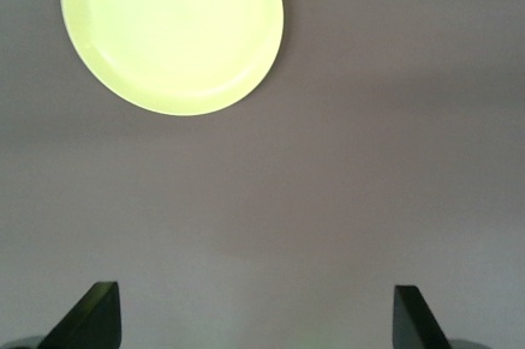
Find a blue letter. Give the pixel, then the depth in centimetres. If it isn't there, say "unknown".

unknown

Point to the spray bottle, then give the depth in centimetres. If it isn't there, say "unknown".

unknown

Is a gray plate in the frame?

no

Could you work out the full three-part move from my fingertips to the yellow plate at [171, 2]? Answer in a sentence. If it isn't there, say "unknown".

The fingertips need to go 9.1 cm to the left, 13.9 cm up and 25.5 cm forward.

